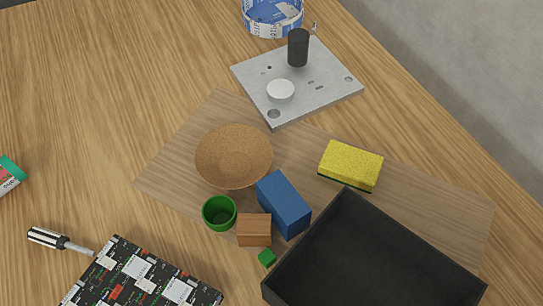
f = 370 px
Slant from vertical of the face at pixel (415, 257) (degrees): 0 deg
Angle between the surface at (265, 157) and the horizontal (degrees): 42 deg
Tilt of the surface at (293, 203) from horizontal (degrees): 0 deg
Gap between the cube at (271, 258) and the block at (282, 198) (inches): 1.2 in
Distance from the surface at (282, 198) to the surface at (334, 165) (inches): 4.8 in
